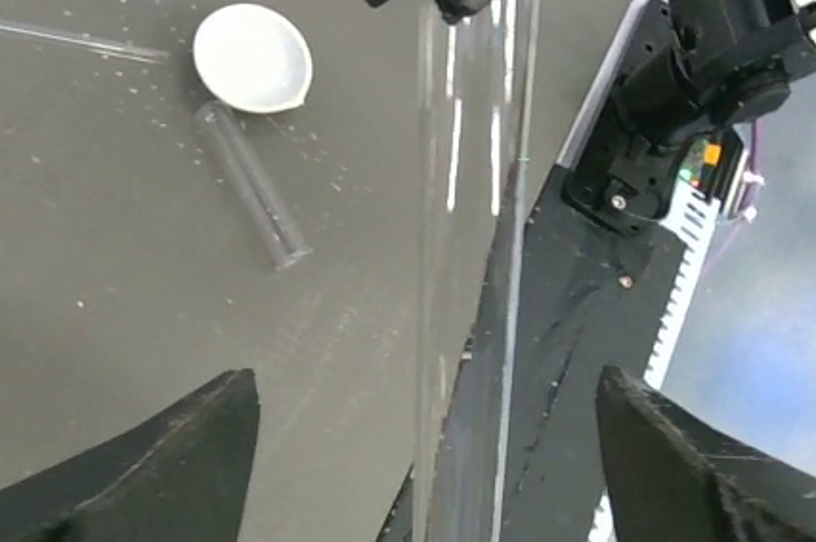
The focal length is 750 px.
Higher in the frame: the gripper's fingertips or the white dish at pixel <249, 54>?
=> In the frame, the white dish at pixel <249, 54> appears higher than the gripper's fingertips.
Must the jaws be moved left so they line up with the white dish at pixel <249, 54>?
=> Yes.
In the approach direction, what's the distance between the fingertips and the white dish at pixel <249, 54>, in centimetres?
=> Still 29.0 centimetres.
